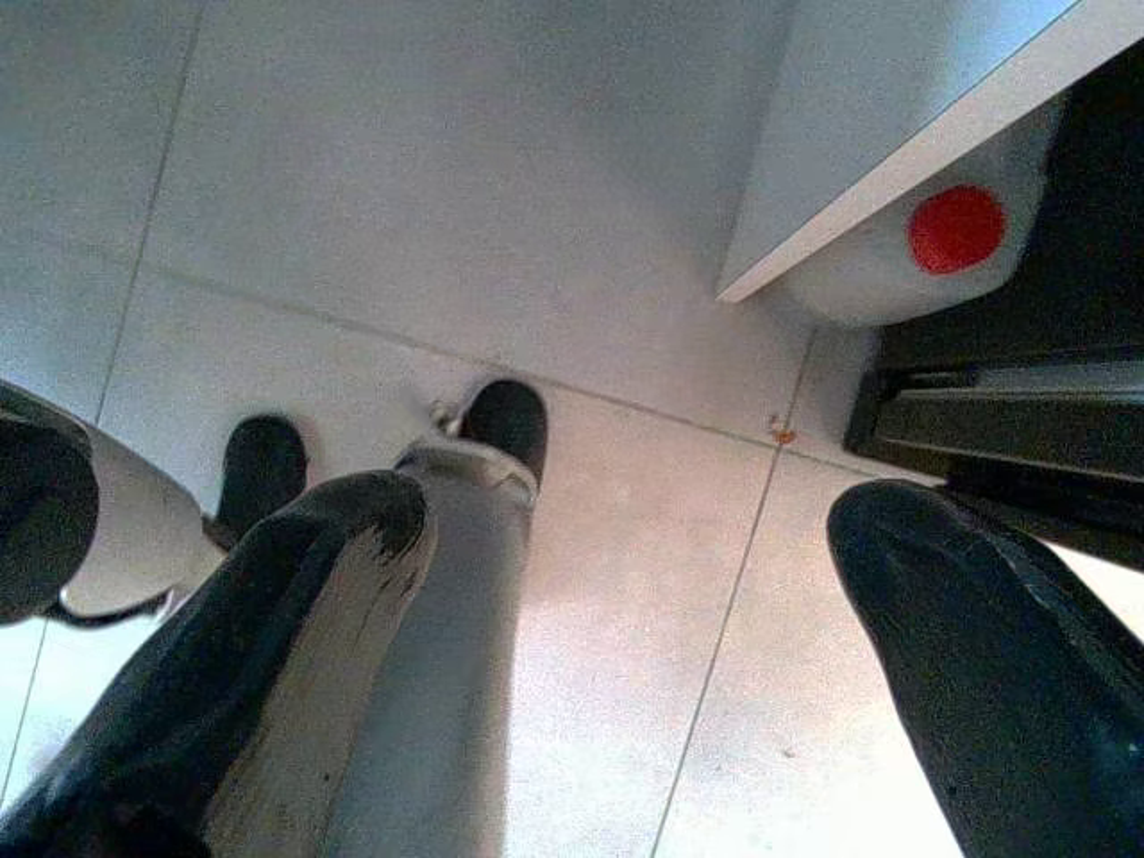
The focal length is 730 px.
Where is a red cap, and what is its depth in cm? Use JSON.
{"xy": [958, 224], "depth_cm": 42.5}
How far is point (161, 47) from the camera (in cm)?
59.2
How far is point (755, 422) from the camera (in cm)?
62.9
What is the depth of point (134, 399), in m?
0.61
